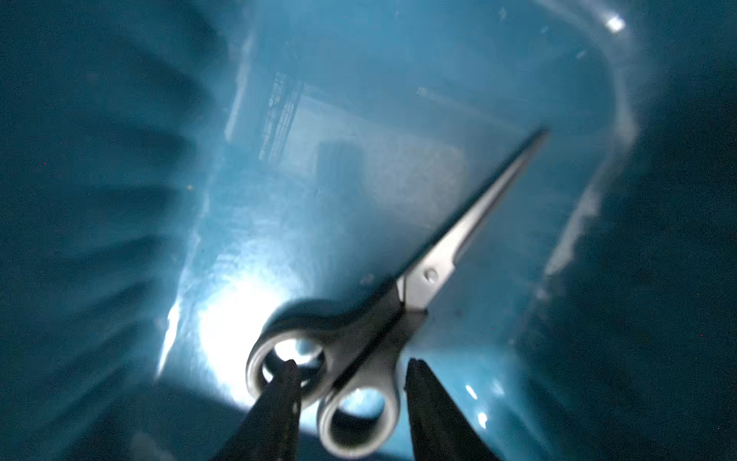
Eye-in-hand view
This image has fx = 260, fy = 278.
camera-to-pixel (x=549, y=385) distance:
9.5 centimeters
farthest of pixel (x=460, y=429) and pixel (x=471, y=238):
Pixel (x=471, y=238)
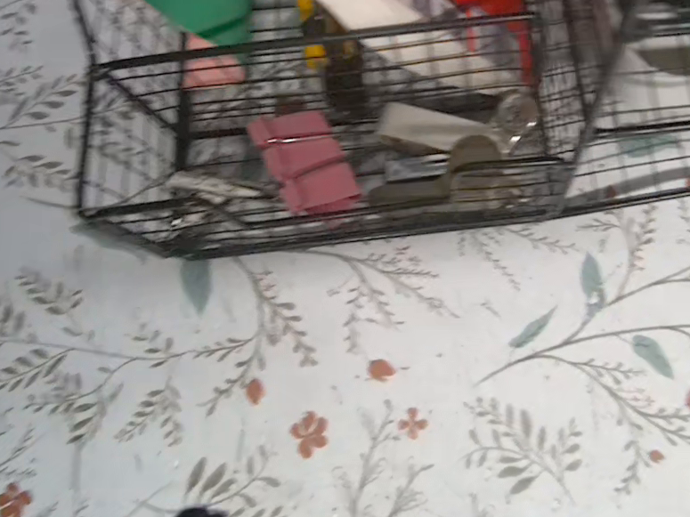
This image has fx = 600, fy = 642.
camera-to-pixel (x=207, y=66) distance:
31.6 centimeters
farthest of pixel (x=79, y=343) and pixel (x=434, y=37):
Pixel (x=79, y=343)
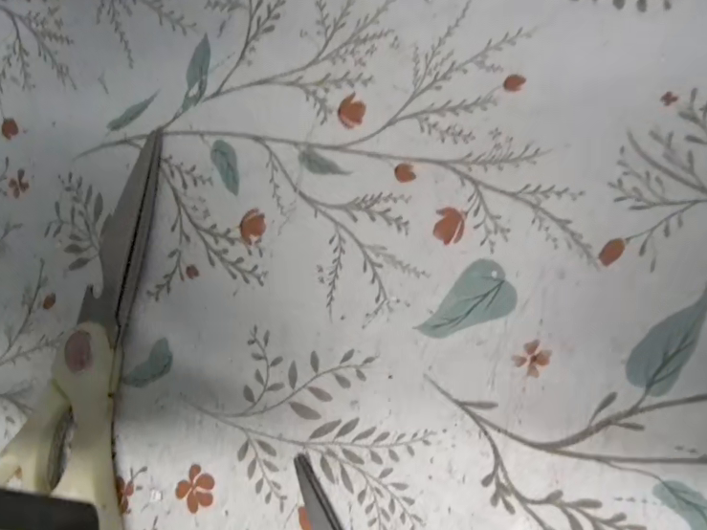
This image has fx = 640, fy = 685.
camera-to-pixel (x=683, y=194) distance:
18.1 centimeters
farthest of pixel (x=146, y=137) and pixel (x=333, y=403):
Pixel (x=146, y=137)
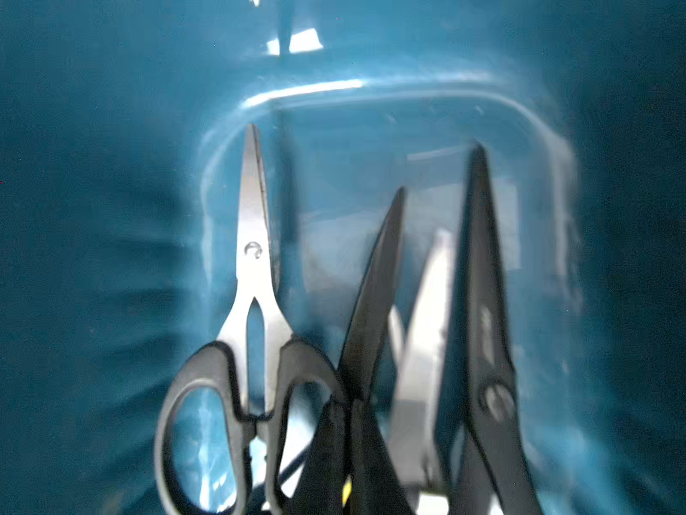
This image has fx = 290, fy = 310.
camera-to-pixel (x=354, y=91) distance:
9.5 centimeters
